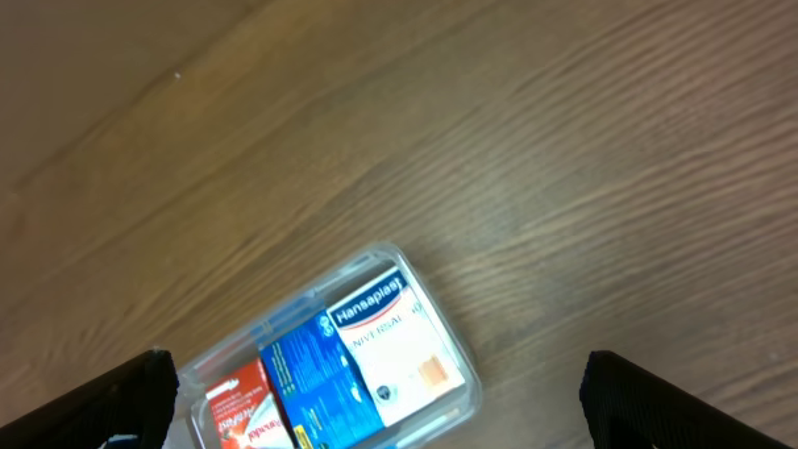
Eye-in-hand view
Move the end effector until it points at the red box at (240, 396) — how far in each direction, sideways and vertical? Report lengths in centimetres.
Left 12.6 cm, down 24.7 cm.
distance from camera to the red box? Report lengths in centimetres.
Approx. 39.9 cm.
